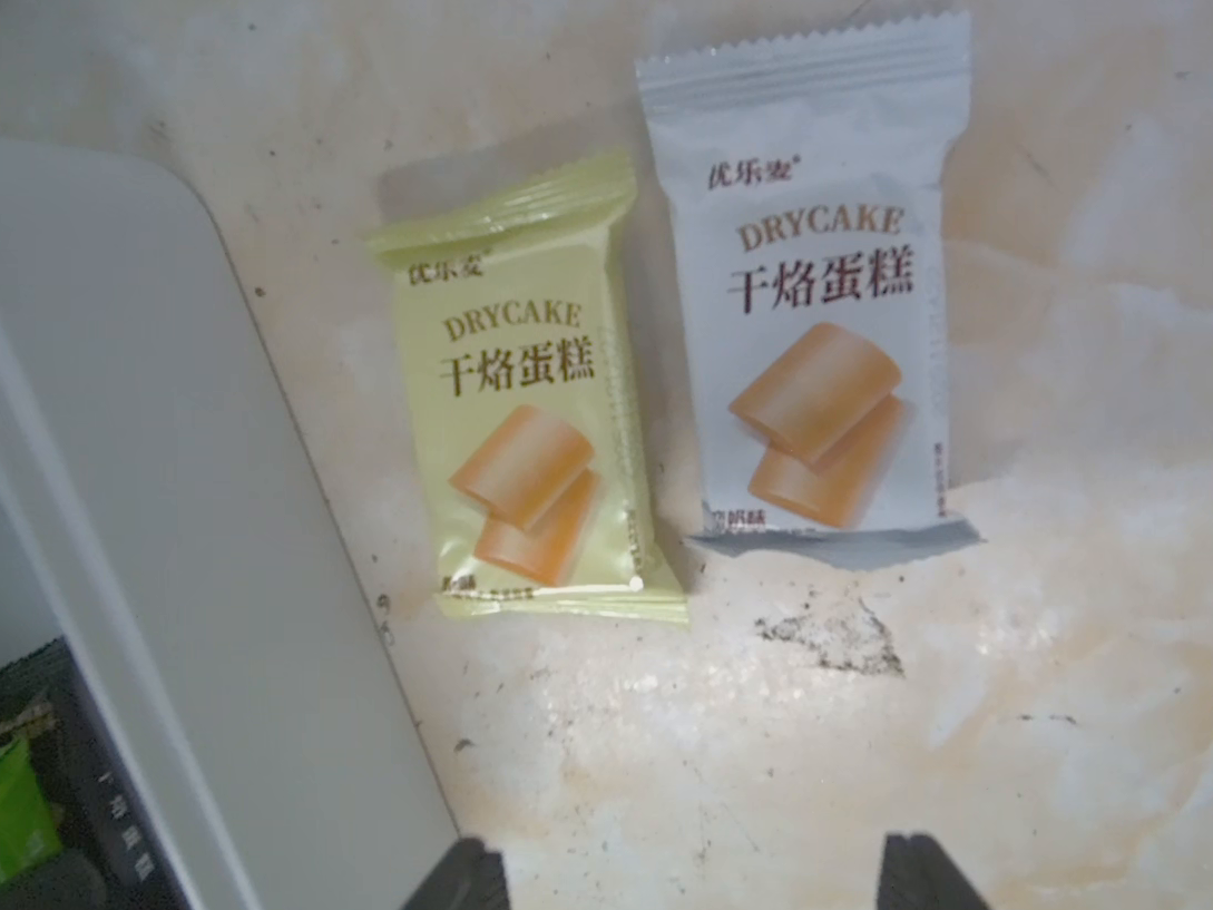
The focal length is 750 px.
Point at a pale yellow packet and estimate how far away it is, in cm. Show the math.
Location: (507, 274)
Endpoints: (500, 193), (549, 610)
Size in pixels = sqrt((549 - 500)^2 + (610 - 193)^2) = 420 px
Real size ≈ 7.4 cm
Depth = focal length * real size / size in pixels = 750 * 7.4 / 420 = 13.2 cm
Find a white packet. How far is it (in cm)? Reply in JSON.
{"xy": [804, 129], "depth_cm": 12.5}
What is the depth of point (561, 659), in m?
0.167
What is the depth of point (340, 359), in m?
0.161
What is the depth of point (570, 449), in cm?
14.0
